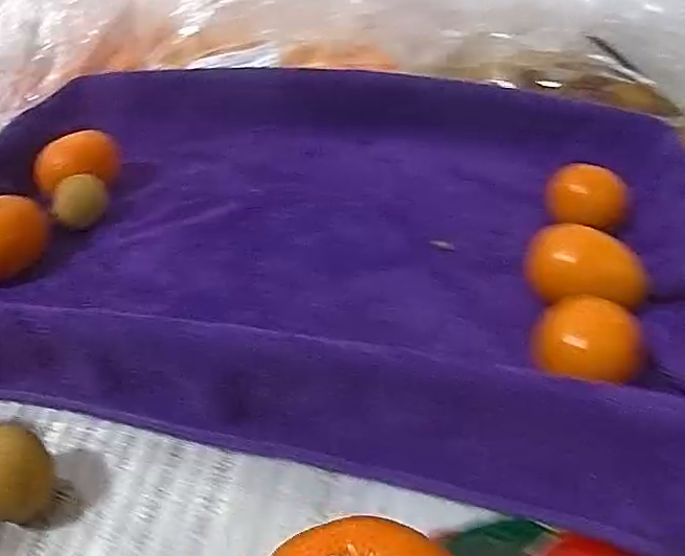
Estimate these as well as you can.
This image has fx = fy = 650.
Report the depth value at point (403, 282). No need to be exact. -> 9 inches.
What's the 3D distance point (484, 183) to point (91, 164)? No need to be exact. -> 7 inches.
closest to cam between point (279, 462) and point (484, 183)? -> Point (279, 462).
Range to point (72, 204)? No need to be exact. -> 10 inches.
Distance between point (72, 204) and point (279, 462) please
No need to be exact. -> 6 inches.
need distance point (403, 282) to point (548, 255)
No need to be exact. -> 2 inches.
